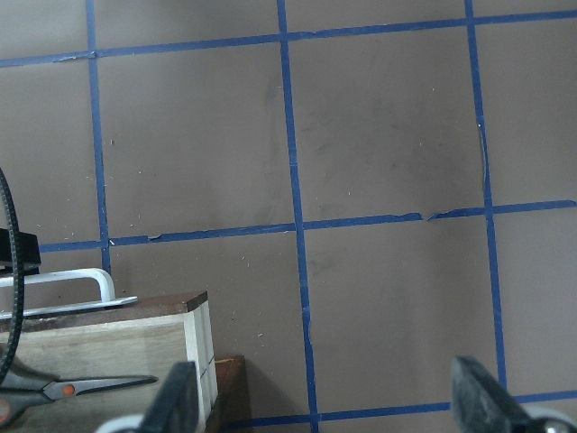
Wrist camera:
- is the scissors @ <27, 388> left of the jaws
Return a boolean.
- True
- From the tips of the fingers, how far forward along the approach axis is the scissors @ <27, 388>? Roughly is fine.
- 8 inches
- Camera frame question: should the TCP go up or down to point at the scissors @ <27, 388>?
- Down
